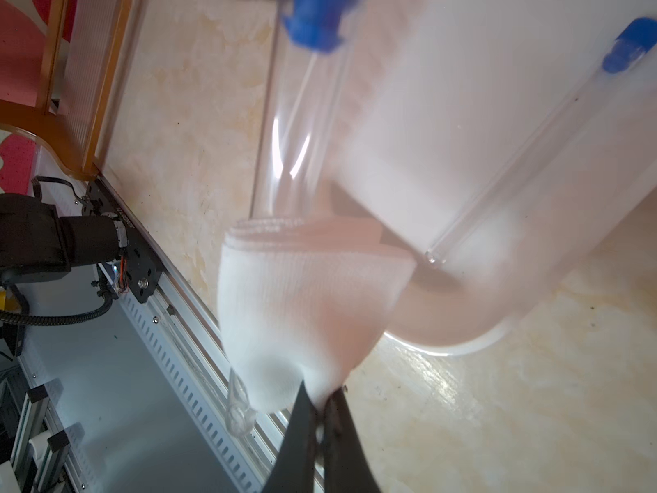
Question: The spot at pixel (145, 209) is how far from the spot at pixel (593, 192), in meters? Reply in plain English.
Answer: Best guess: 0.452 m.

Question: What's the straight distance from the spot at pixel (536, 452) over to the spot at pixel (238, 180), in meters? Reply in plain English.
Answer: Roughly 0.318 m in a straight line.

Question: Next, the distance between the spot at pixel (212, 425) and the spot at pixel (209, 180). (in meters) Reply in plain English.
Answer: approx 0.281 m

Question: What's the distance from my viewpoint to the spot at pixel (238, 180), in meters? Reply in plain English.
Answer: Looks like 0.287 m.

